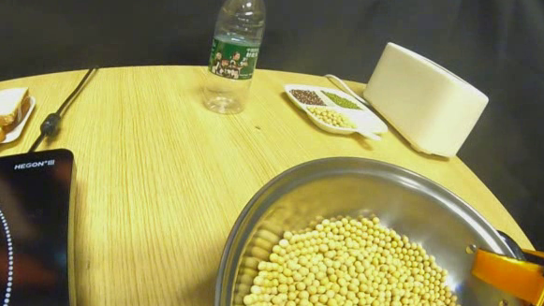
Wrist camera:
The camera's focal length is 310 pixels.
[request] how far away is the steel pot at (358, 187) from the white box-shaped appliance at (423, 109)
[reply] Roughly 28.1 cm in a straight line.
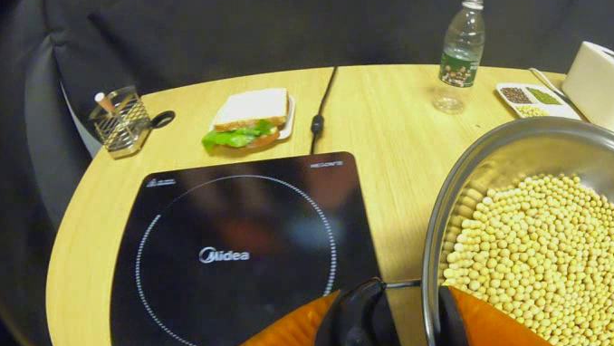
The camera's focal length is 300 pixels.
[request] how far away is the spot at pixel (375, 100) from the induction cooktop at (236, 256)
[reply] Roughly 34.2 cm in a straight line.
